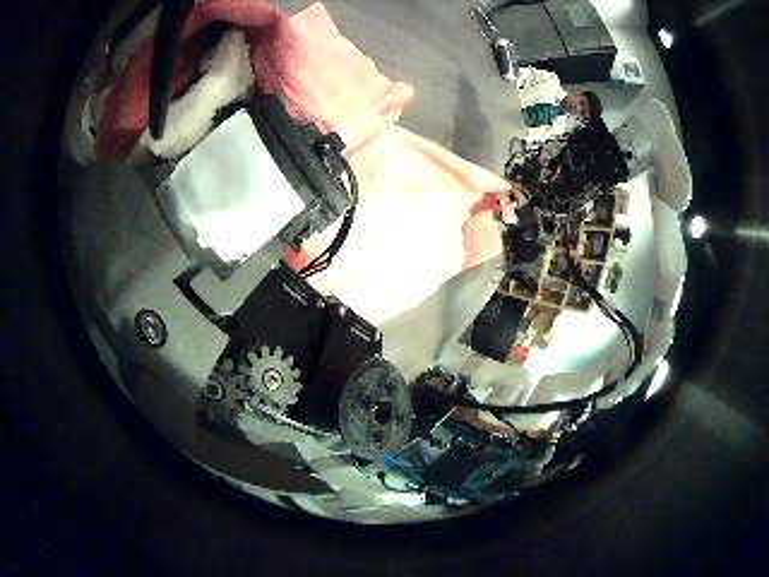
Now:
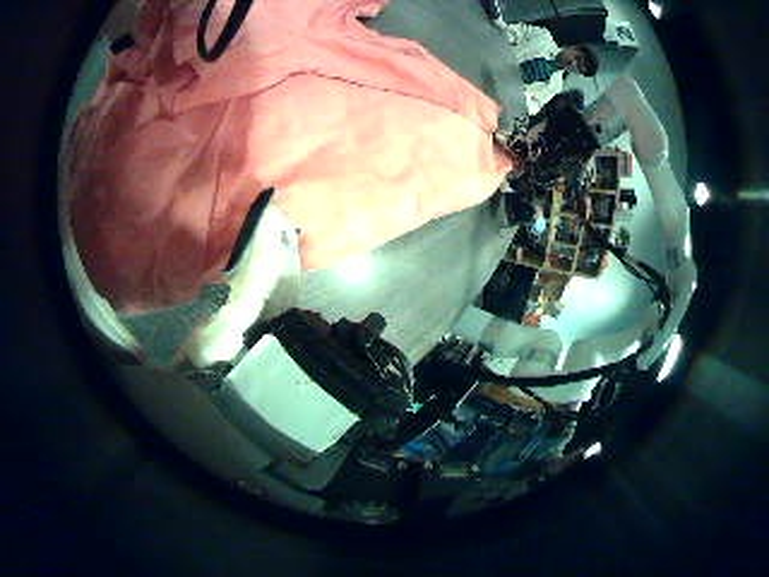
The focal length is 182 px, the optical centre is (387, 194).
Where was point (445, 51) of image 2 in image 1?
[453, 134]
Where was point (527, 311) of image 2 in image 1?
[515, 342]
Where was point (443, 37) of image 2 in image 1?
[453, 118]
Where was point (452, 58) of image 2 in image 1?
[458, 140]
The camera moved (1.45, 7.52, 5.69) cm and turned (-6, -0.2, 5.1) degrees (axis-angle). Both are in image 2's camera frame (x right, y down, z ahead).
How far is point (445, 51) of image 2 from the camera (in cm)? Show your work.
Same point in image 1: (453, 134)
Lens distortion: too large to triangulate
Estimated depth ≈ 22.3 cm
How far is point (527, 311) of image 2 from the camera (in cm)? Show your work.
Same point in image 1: (515, 342)
Lens distortion: too large to triangulate
Estimated depth ≈ 186.4 cm
